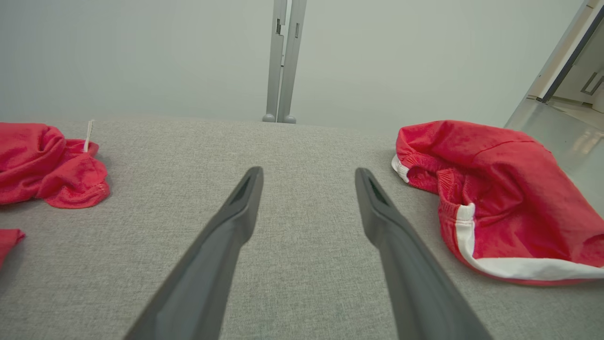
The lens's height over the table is 7 inches.
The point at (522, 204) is 2 inches above the table.
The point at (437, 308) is 5 inches above the table.
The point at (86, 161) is 1 inch above the table.
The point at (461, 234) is 1 inch above the table.
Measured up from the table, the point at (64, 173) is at 1 inch.
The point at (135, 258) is 0 inches above the table.
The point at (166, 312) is 5 inches above the table.
